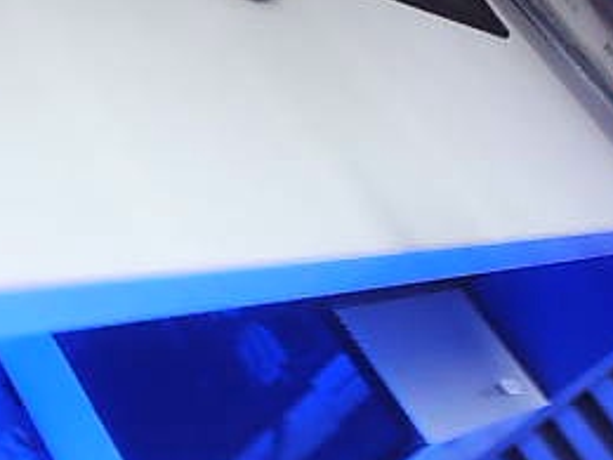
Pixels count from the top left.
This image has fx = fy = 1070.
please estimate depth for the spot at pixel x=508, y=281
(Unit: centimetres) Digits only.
109.4
